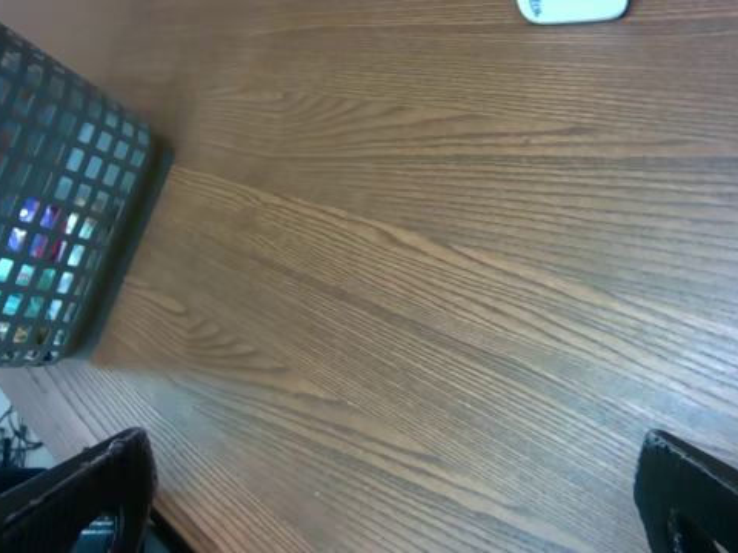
**Question:** What distance is the point at (720, 248) from the camera at?
[A] 6.9 inches
[B] 12.3 inches
**Answer:** [B]

**Question:** Depth reading at the point at (16, 343)?
[A] 47.5 inches
[B] 94.2 inches
[C] 24.0 inches
[D] 12.1 inches
**Answer:** [C]

**Question:** distance from camera to the point at (346, 105)?
[A] 60.1 inches
[B] 21.3 inches
[C] 35.8 inches
[D] 12.7 inches
**Answer:** [B]

